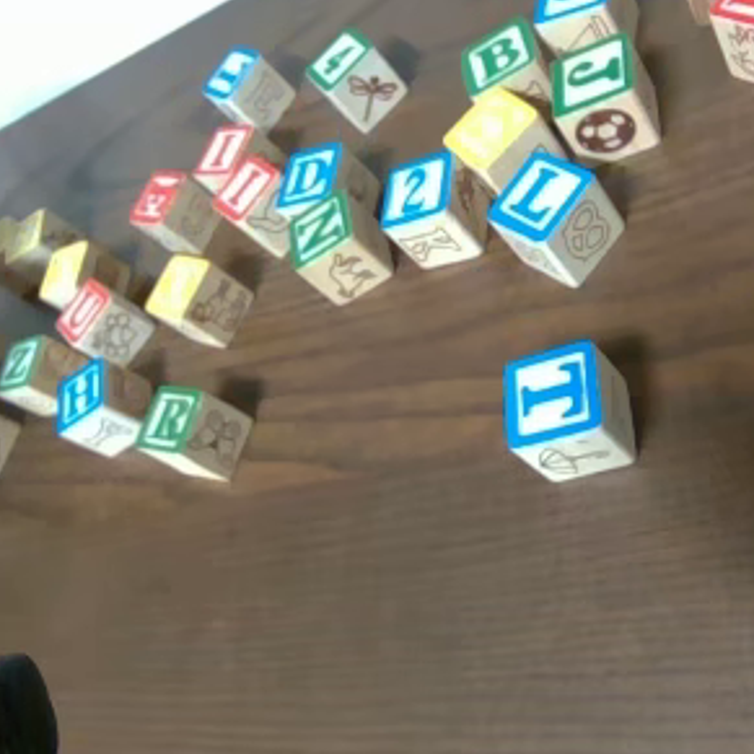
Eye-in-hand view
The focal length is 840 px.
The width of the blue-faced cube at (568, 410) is 38 mm.
